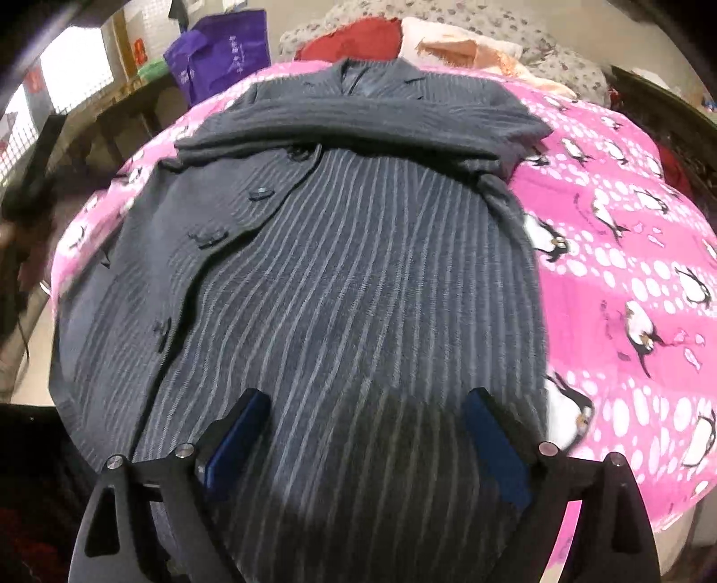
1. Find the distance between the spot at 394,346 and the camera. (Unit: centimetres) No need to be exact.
Around 12 centimetres.
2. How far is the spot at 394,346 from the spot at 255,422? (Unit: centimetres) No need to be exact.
Around 7 centimetres.
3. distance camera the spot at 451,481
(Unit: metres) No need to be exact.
Around 0.09 metres.
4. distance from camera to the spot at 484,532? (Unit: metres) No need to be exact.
Around 0.07 metres.
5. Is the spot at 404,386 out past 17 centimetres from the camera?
No.
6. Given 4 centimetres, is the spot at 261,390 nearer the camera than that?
No.
